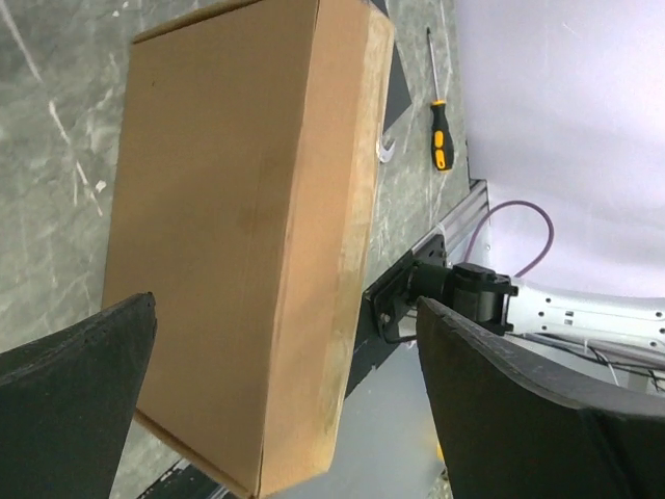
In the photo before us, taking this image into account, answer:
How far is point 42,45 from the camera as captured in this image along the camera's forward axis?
0.274 meters

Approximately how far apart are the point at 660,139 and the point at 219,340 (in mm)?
697

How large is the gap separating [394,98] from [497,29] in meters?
0.296

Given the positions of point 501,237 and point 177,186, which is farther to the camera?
point 501,237

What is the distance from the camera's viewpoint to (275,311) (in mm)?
216

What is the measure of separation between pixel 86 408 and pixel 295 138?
0.150 meters

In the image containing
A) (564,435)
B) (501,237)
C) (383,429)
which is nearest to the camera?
(564,435)

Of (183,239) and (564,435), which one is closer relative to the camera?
(564,435)

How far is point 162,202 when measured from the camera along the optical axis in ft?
0.921

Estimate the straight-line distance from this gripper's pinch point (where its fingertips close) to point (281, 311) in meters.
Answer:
0.070

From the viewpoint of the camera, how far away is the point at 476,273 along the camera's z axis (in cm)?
58.5

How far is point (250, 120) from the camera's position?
23.3cm

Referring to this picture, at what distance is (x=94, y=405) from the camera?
4.00 inches

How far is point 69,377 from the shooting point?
9.0cm

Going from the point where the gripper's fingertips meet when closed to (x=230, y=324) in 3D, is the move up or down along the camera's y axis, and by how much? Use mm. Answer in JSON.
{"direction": "down", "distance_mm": 22}

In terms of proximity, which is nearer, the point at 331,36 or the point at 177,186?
the point at 331,36

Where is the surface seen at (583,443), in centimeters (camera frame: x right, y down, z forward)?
(3.4, 2.6, 6.3)

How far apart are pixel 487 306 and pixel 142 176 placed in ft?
1.433

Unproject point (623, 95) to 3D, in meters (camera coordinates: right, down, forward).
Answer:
(0.409, -0.217, 0.655)

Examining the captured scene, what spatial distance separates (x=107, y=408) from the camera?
109 mm

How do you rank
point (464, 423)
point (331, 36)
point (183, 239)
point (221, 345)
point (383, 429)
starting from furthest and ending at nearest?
point (383, 429) > point (183, 239) > point (221, 345) > point (331, 36) > point (464, 423)

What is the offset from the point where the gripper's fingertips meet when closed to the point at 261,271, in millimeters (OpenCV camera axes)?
(-20, -7, 74)

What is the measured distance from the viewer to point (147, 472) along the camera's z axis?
37.7cm

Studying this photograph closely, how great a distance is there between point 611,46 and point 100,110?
66.2 centimetres

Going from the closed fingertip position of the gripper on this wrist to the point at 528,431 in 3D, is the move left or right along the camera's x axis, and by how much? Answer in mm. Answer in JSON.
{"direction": "right", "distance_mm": 49}

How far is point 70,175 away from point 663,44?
712 mm

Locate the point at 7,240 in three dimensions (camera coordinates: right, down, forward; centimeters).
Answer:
(-21.0, -0.6, 27.3)
